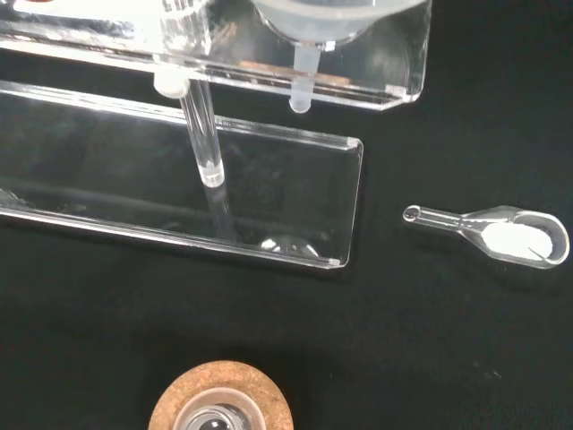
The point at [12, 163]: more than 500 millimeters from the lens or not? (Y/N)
N
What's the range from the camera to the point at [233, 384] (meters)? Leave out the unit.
0.303
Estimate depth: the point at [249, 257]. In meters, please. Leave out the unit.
0.356
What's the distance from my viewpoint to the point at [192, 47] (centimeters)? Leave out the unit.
20.0
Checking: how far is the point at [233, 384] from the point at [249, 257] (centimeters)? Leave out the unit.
8.5
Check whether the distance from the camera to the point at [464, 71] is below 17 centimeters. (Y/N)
N
